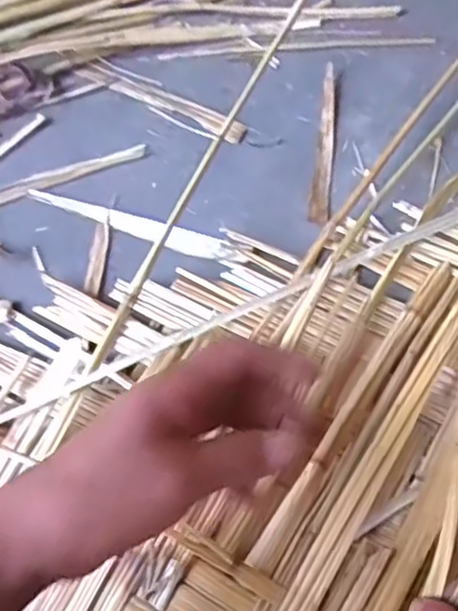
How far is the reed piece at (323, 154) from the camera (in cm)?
52.5
